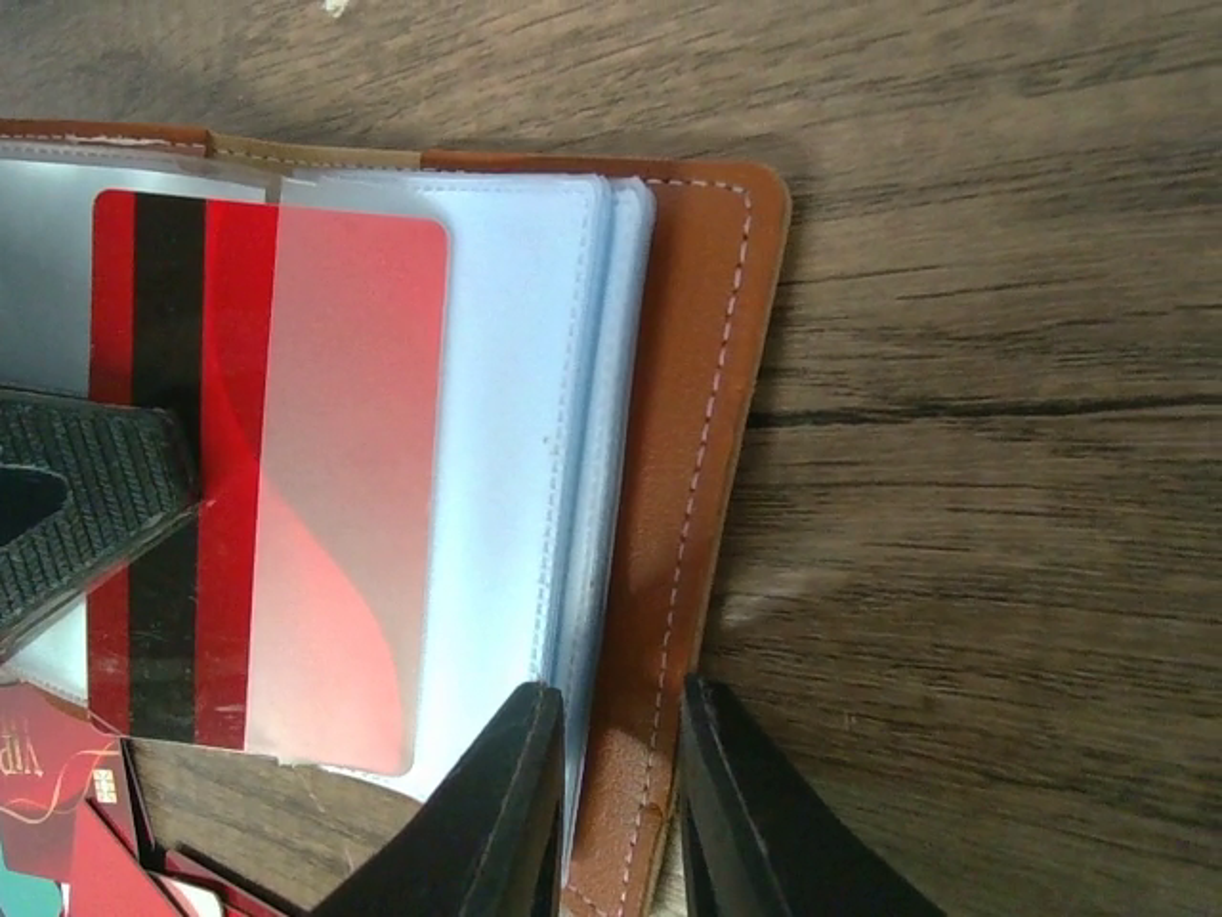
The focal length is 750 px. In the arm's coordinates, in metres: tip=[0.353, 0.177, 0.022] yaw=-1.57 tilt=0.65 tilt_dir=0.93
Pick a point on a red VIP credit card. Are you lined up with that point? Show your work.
Red VIP credit card: pixel (281, 325)
Spot straight below the gripper: (628, 721)
Error right in the image ≈ -0.048 m
Error up in the image ≈ 0.052 m
Image right, in the arm's axes = (cos(yaw), sin(yaw)) = (cos(-1.57), sin(-1.57)) = (0.001, -1.000)
Image up, in the arm's axes = (-sin(yaw), cos(yaw)) = (1.000, 0.001)
Move = error right · image right + error up · image up = -0.048 · (0.001, -1.000) + 0.052 · (1.000, 0.001) = (0.052, 0.048) m
Target = tip + move = (0.353, 0.177) + (0.052, 0.048) = (0.405, 0.225) m
Distance to move = √(0.052² + 0.048²) = 0.071 m
Lined up (within 0.02 m)? 0.071 ≥ 0.02, so no
